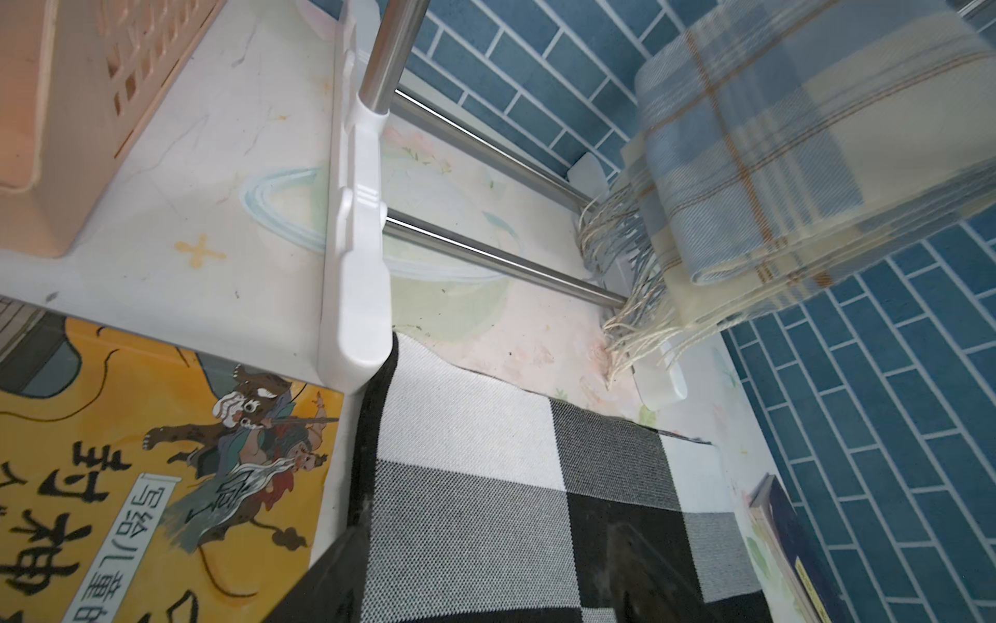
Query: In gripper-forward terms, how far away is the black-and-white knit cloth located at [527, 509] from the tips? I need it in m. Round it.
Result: 0.11 meters
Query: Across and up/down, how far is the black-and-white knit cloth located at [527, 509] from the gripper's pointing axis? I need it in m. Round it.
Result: right: 0.03 meters / down: 0.13 meters
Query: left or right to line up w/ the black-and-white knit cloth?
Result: right
